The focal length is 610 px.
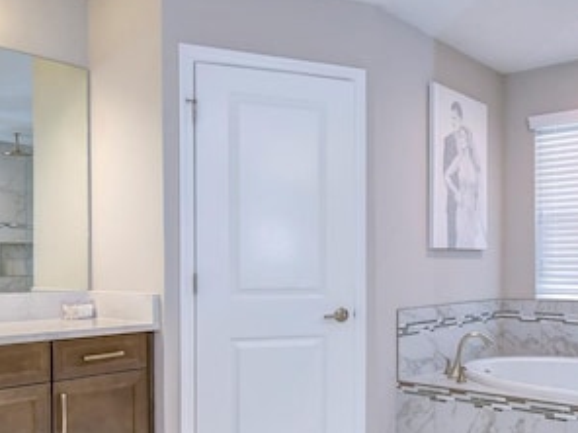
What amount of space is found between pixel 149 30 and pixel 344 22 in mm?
860

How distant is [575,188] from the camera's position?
11.4 ft

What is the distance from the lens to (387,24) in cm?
303

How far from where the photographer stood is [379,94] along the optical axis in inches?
118

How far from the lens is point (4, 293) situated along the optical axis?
9.52 feet

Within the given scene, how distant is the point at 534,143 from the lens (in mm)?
3691

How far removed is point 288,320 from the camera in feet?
9.19

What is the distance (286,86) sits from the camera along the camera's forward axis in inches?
111

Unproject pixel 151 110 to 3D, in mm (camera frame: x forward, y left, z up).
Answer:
(2743, 549, 444)

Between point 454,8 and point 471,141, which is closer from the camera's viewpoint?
point 454,8

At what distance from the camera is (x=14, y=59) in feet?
9.66

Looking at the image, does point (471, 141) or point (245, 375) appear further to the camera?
point (471, 141)

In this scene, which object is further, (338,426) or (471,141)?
(471,141)

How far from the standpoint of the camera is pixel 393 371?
9.84 feet

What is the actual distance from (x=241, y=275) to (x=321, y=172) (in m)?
0.59

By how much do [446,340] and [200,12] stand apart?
6.76 feet

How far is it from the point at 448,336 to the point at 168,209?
65.5 inches

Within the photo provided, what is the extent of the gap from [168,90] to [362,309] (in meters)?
1.28

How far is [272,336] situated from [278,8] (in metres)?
1.47

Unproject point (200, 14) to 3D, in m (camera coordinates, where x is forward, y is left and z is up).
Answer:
(2.74, 0.35, 0.85)

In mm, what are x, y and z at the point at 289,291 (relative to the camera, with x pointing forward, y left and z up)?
(2811, -18, -342)
